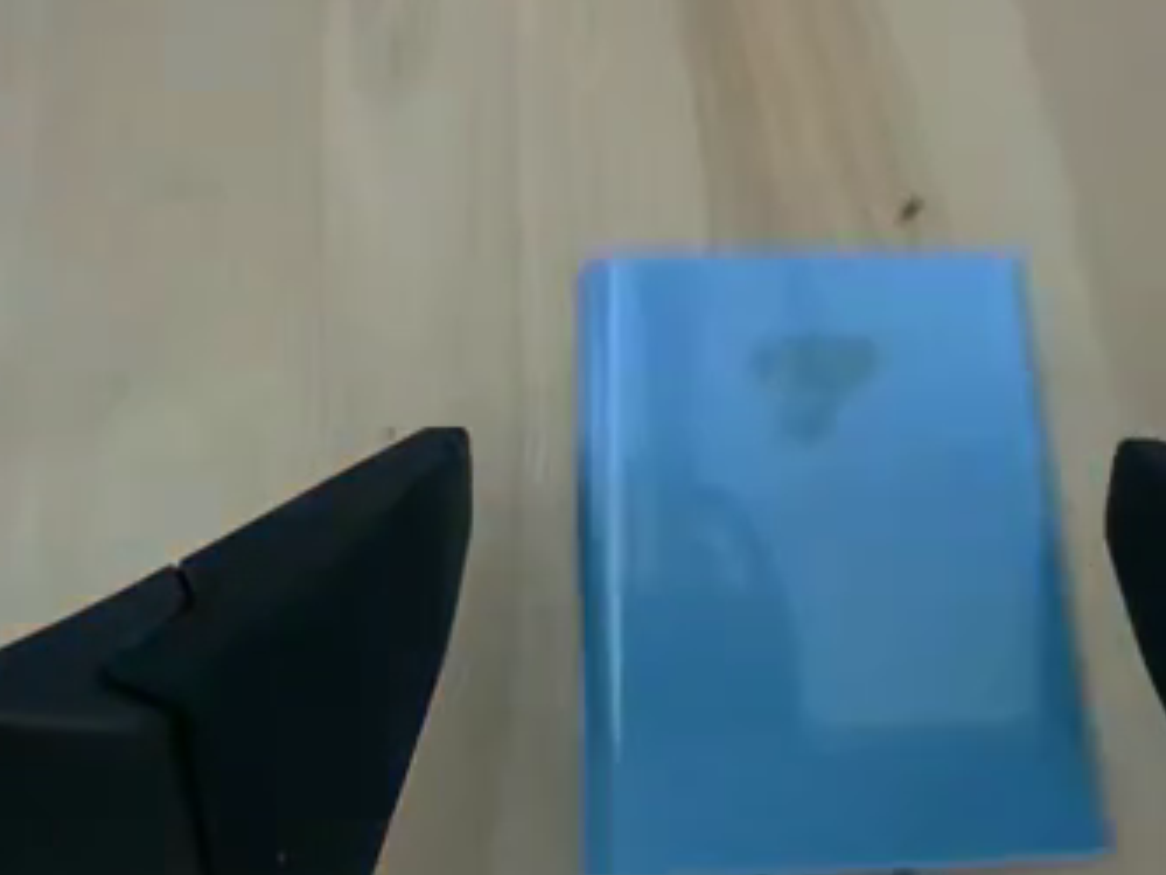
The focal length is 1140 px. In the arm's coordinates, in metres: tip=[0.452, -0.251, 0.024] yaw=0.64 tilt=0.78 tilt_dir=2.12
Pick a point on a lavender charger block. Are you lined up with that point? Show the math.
Lavender charger block: at (835, 561)
Where the gripper would land, going straight down: (784, 481)
Offset right in the picture ≈ 0.003 m
Offset up in the picture ≈ -0.009 m
Picture right, in the arm's axes = (cos(yaw), sin(yaw)) = (cos(0.64), sin(0.64)) = (0.802, 0.597)
Picture up, in the arm's axes = (-sin(yaw), cos(yaw)) = (-0.597, 0.802)
Move = offset right × picture right + offset up × picture up = 0.003 × (0.802, 0.597) + (-0.009) × (-0.597, 0.802) = (0.008, -0.005) m
Target = tip + move = (0.452, -0.251) + (0.008, -0.005) = (0.460, -0.256) m
Length of the move = √(0.008² + (-0.005)²) = 0.009 m
Lined up (within 0.02 m)? 0.009 < 0.02, so yes
